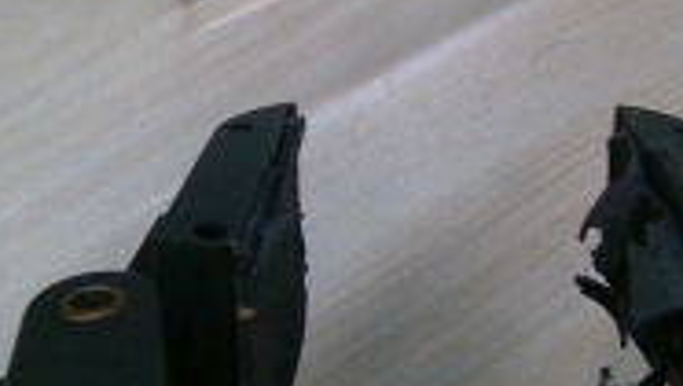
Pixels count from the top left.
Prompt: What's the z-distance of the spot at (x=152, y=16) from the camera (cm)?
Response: around 16 cm

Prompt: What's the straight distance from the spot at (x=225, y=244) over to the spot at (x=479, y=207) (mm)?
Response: around 76 mm

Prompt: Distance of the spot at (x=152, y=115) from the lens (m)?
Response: around 0.15 m

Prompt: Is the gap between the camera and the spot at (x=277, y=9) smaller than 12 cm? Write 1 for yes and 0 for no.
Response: 0

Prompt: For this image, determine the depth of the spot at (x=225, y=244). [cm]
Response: around 7 cm

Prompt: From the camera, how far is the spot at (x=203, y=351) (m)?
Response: around 0.08 m

